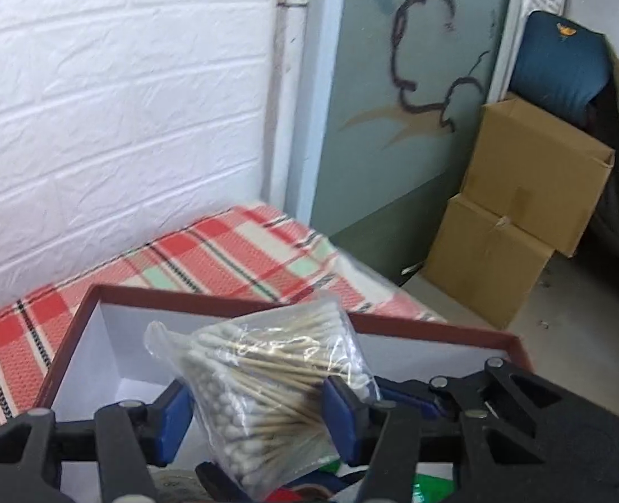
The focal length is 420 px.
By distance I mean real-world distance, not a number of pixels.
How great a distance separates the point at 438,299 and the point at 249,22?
0.915m

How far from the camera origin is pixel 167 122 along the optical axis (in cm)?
42.7

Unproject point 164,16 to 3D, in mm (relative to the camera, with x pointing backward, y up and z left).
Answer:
(-356, 240, 136)

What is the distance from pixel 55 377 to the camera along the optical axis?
18.0 centimetres

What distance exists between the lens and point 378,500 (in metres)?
0.061

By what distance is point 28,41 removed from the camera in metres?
0.264

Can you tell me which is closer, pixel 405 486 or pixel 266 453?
pixel 405 486

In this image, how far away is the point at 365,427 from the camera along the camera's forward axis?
0.328 feet

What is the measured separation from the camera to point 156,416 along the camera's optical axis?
9.7 cm

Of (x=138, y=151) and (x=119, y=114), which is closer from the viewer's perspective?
(x=119, y=114)

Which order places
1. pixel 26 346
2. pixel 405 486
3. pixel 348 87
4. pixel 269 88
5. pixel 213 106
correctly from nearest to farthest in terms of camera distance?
pixel 405 486
pixel 26 346
pixel 213 106
pixel 269 88
pixel 348 87

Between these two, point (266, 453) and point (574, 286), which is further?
point (574, 286)

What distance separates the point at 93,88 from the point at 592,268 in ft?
5.863

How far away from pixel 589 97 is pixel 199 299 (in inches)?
49.80

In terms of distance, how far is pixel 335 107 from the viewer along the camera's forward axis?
0.619 metres

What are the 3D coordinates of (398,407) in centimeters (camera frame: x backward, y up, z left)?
(-9.9, -3.8, -2.3)

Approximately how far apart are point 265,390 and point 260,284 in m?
0.258

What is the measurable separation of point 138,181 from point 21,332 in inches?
8.32

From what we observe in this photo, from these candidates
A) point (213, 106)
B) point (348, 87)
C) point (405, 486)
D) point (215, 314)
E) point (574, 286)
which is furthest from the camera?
point (574, 286)

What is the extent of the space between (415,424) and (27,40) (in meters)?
0.381

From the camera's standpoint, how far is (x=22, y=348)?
28.2cm

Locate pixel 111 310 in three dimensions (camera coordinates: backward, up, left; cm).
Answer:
(-23.5, -3.5, 12.0)

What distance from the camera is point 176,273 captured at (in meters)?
0.384
